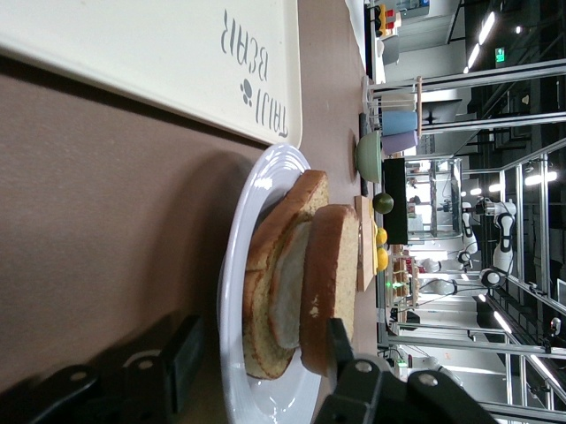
<question>The point at (376, 200): less than 0.7 metres from camera?</question>
<answer>No.</answer>
<question>Check if the point at (462, 86) is closer to camera than the top slice.</question>
<answer>No.</answer>
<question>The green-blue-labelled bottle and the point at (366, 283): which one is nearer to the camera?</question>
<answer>I don't see the green-blue-labelled bottle anywhere in the frame.</answer>
